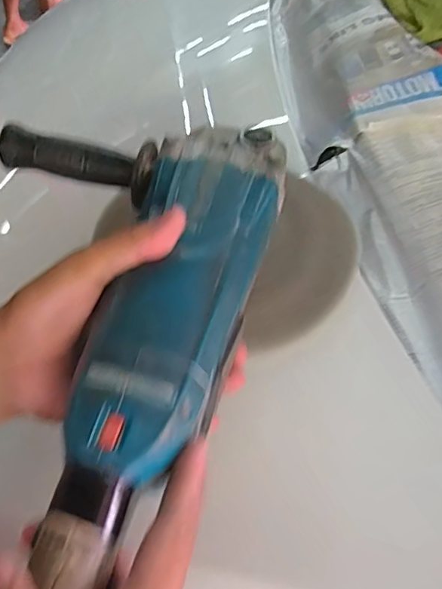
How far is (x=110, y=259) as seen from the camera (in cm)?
27.0

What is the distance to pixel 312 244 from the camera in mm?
431

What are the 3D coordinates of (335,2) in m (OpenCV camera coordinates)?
(0.138, -0.367, 0.694)

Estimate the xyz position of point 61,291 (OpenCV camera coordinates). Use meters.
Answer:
(-0.088, -0.001, 0.265)

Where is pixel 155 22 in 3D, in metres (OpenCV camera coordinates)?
(-0.153, -0.593, 1.141)

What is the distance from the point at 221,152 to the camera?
0.331 meters

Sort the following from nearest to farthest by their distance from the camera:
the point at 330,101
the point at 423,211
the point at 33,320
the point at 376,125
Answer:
the point at 33,320 < the point at 423,211 < the point at 376,125 < the point at 330,101

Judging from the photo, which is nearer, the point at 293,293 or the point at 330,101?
the point at 293,293

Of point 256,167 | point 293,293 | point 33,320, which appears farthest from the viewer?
point 293,293

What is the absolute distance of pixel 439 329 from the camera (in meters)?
0.413

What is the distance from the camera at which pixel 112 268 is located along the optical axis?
0.272 meters

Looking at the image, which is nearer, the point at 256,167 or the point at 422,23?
the point at 256,167

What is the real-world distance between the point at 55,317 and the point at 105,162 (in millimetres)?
157

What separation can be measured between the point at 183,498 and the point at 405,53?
54.1 cm

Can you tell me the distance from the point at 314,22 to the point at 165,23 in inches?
22.65

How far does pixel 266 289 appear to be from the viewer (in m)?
0.409

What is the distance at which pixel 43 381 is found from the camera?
10.75 inches

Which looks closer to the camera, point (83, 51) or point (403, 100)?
point (403, 100)

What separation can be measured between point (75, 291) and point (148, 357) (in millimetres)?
62

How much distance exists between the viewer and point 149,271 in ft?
0.902

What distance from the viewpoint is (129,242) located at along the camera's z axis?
271 millimetres

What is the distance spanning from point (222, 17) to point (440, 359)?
1.036 meters

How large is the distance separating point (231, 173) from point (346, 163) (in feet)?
0.783
